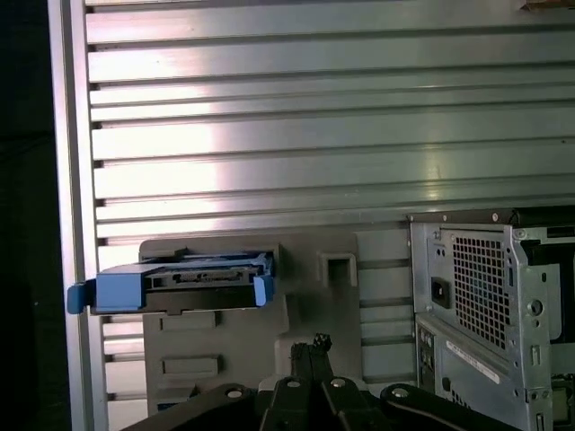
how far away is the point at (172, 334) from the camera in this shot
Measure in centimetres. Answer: 35.2 centimetres.
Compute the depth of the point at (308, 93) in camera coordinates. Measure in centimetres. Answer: 36.4 centimetres.
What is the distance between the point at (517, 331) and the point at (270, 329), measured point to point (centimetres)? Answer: 22.1 centimetres.
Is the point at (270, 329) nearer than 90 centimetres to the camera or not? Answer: Yep.
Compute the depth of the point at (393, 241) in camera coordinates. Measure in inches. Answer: 14.4 inches.
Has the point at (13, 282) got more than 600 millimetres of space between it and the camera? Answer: Yep.
